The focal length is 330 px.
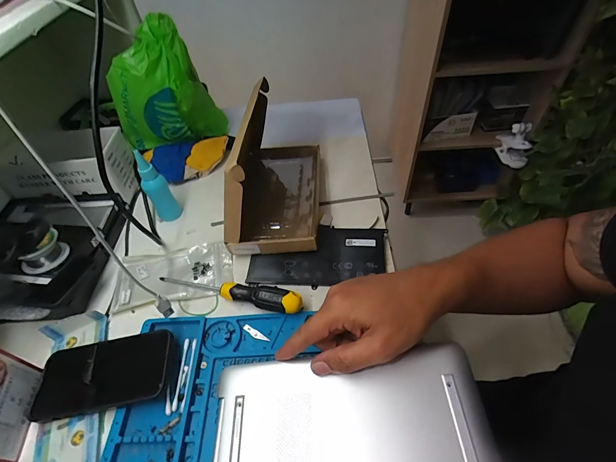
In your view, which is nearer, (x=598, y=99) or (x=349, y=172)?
(x=349, y=172)

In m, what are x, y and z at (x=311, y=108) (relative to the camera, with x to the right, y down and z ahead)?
(0.008, -0.260, 0.705)

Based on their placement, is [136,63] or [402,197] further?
[402,197]

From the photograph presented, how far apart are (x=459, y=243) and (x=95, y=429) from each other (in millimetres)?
1488

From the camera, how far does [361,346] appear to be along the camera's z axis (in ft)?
0.941

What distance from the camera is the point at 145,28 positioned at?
0.514 meters

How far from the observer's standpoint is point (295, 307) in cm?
39.4

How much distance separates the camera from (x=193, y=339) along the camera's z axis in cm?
39.5

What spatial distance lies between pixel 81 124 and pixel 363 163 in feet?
1.798

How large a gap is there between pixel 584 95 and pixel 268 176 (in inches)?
34.73

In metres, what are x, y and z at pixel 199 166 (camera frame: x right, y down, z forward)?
(-0.194, -0.115, 0.596)

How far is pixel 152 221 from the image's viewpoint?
1.718 ft

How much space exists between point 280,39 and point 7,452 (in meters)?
1.431

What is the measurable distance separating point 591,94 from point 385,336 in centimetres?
101.0

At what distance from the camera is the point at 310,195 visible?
521 millimetres

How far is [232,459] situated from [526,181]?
1152 mm

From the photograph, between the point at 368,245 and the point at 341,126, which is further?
the point at 341,126

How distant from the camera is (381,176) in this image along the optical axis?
150.9 cm

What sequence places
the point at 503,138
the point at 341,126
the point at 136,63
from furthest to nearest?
1. the point at 503,138
2. the point at 341,126
3. the point at 136,63

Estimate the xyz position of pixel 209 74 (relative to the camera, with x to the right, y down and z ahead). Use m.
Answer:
(-0.512, -0.808, 1.719)

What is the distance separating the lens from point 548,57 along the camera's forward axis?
3.041 feet

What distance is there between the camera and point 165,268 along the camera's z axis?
471 millimetres

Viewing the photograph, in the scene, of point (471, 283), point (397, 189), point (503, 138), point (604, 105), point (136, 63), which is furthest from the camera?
point (397, 189)
